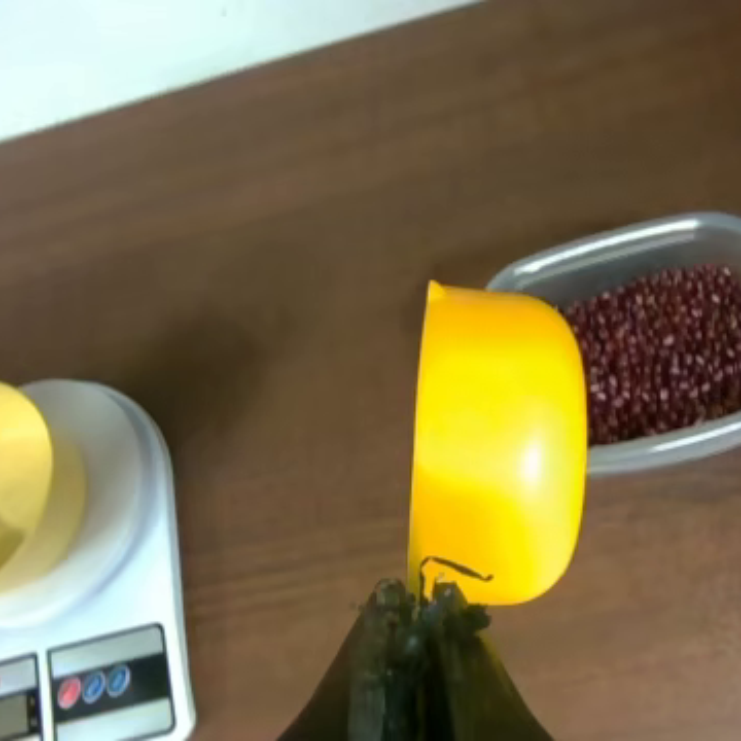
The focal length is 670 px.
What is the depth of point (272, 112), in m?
0.52
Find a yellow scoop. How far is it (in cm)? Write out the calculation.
Pixel: (501, 381)
Edges: (491, 604), (509, 296)
Apparent size = sqrt((509 - 491)**2 + (604 - 296)**2) = 309 px
Actual size ~ 5.1 cm
Distance = focal length * actual size / apparent size = 670 * 5.1 / 309 = 11.1 cm
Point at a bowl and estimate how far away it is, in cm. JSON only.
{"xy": [597, 264], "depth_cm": 35.4}
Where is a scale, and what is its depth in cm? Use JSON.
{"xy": [52, 659], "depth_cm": 36.0}
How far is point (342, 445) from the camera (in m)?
0.41
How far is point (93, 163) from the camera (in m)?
0.53
